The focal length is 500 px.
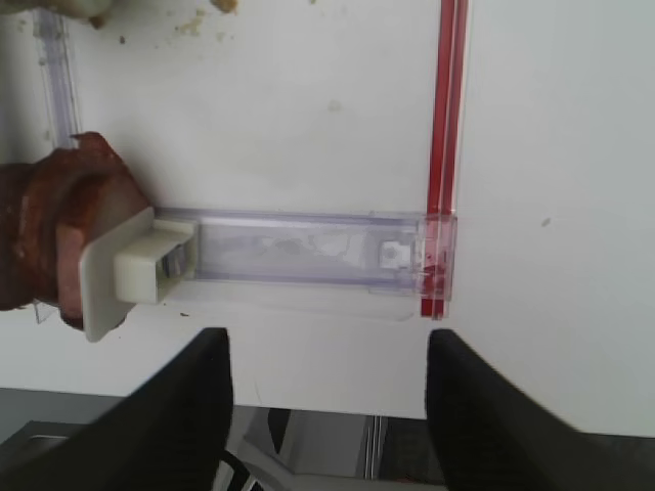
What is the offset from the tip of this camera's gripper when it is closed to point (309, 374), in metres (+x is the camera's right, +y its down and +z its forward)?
(-0.010, 0.039, 0.128)

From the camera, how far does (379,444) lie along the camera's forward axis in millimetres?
711

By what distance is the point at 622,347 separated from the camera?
0.224m

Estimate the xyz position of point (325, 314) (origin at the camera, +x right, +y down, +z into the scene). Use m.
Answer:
(-0.002, 0.040, 0.236)

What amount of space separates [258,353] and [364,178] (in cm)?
10.2

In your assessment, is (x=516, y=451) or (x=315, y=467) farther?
(x=315, y=467)

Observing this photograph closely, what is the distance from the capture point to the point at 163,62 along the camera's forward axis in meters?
0.209

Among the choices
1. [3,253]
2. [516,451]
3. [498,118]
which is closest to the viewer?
[516,451]

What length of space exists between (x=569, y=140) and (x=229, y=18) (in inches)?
5.67

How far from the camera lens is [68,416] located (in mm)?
509

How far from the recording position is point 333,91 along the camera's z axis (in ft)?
0.671

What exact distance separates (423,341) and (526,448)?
0.166 m

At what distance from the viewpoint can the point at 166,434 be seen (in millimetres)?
77

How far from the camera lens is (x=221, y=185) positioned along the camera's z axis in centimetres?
22.2

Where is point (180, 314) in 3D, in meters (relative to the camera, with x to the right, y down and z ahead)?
(-0.073, 0.041, 0.245)

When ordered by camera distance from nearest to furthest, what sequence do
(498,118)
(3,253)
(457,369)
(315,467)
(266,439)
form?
1. (457,369)
2. (3,253)
3. (498,118)
4. (266,439)
5. (315,467)

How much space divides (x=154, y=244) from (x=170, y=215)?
29mm

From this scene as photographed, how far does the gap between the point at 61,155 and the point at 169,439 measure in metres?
0.133

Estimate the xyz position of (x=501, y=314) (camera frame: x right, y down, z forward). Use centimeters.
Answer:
(7.7, 3.8, 22.6)

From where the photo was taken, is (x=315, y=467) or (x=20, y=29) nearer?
(x=20, y=29)

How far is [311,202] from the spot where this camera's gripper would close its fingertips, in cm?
11.0

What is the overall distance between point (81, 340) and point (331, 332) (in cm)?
12.8

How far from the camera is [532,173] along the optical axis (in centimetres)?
20.6

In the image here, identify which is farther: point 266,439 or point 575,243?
point 266,439

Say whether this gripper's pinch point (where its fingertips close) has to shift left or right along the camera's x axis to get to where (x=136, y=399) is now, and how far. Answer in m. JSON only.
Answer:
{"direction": "left", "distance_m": 0.033}

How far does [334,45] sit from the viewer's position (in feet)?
0.654

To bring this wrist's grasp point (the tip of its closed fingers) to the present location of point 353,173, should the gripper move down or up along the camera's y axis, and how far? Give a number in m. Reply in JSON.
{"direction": "up", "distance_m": 0.057}
